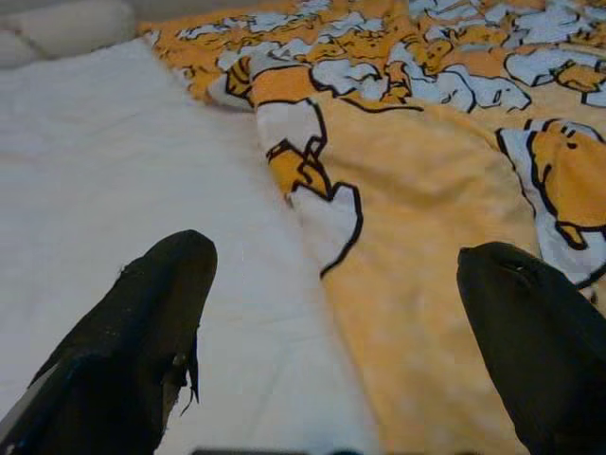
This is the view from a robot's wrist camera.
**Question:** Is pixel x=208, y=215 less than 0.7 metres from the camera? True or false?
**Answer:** true

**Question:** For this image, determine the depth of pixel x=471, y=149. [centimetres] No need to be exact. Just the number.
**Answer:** 33

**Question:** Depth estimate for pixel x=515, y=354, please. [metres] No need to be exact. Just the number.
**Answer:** 0.08

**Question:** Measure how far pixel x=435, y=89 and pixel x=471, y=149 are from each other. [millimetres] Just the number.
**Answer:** 237

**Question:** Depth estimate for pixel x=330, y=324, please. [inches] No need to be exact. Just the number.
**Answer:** 11

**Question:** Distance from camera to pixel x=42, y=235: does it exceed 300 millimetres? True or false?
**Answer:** true

